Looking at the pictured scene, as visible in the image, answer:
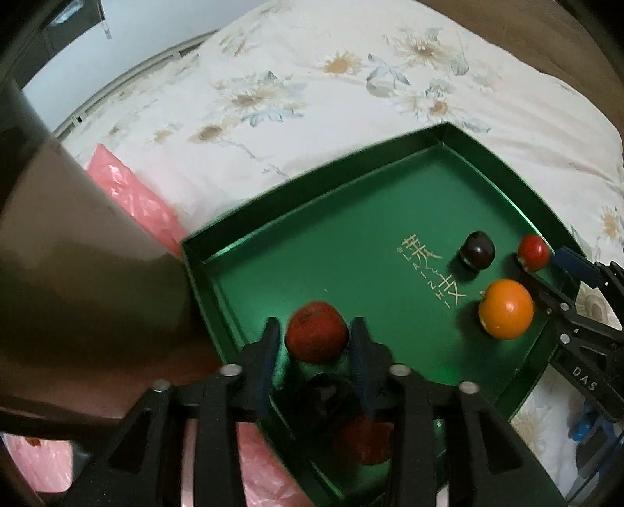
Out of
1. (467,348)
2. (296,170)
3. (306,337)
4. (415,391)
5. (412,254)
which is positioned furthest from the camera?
(296,170)

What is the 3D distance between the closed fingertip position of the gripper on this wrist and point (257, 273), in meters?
0.062

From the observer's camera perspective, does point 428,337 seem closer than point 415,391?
No

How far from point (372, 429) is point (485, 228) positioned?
7.45 inches

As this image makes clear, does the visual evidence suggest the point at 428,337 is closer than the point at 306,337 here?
No

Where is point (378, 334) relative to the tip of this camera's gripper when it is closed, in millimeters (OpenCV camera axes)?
(42, 10, 13)

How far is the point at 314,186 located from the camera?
188 millimetres

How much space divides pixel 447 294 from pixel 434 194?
98 mm

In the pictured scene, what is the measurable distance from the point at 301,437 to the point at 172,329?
0.317ft

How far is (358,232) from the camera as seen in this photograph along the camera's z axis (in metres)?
0.180

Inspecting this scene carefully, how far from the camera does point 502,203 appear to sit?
0.189 metres

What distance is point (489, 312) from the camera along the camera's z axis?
117mm

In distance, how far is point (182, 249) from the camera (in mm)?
149

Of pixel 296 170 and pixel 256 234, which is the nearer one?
pixel 256 234

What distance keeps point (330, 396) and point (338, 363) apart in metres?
0.030

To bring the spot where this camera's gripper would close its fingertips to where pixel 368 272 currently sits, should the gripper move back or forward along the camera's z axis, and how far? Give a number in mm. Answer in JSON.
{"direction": "forward", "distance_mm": 34}

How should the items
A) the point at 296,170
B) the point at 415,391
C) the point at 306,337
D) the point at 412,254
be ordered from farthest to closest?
the point at 296,170 > the point at 412,254 > the point at 306,337 > the point at 415,391

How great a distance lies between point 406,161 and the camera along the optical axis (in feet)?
0.713

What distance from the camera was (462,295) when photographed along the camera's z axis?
15.0 cm

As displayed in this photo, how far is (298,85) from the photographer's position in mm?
318

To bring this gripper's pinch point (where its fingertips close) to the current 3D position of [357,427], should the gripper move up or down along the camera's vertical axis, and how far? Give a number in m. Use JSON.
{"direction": "down", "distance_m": 0.046}

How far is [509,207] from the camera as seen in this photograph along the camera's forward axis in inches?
7.33

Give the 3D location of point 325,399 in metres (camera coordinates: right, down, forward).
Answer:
(0.006, 0.070, 0.108)

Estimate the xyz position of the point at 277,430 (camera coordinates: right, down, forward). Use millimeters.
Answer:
(-20, 91, 106)

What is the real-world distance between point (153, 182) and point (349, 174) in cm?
22.5

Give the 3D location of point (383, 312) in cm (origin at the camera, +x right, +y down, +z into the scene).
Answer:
(4.6, 3.2, 15.0)
